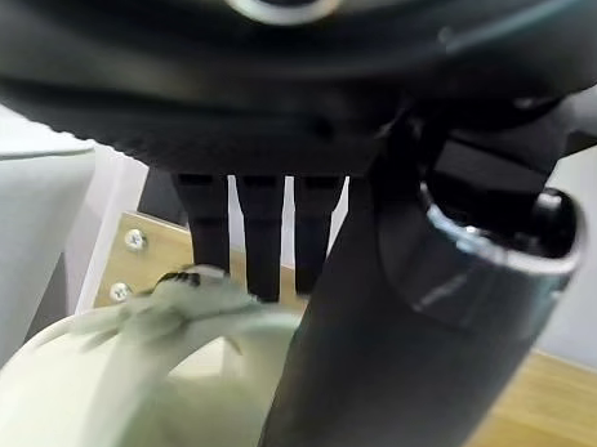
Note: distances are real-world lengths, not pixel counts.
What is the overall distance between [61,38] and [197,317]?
97 millimetres

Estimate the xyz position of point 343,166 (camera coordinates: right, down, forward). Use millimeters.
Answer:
(9, -11, 75)

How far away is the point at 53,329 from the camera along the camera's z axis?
13.1 centimetres

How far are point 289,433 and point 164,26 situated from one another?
0.080m

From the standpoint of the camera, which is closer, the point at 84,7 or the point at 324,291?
the point at 84,7

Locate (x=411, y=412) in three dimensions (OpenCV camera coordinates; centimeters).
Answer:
(1.9, 3.2, 6.4)

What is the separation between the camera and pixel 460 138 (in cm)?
5.7

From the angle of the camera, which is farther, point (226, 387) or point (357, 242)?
point (226, 387)

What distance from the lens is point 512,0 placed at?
45 millimetres

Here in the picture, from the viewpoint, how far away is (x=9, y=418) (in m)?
0.111

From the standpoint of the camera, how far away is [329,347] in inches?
2.77

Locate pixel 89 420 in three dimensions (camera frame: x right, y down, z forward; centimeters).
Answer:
(-5.9, 5.5, 10.7)

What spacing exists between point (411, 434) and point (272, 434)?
4.0 centimetres

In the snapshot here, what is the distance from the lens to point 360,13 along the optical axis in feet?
0.154

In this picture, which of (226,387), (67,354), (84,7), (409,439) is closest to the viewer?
(84,7)

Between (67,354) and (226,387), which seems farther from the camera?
(226,387)

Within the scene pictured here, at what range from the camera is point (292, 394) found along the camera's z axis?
8.3 cm

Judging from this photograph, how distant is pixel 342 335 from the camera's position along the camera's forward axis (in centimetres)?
6.7

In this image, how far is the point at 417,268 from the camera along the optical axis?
5.5cm

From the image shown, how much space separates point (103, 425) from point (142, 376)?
1.6cm

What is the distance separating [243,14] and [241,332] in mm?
108

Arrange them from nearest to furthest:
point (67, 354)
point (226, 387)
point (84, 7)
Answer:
point (84, 7) < point (67, 354) < point (226, 387)

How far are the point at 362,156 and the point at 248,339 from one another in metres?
0.100
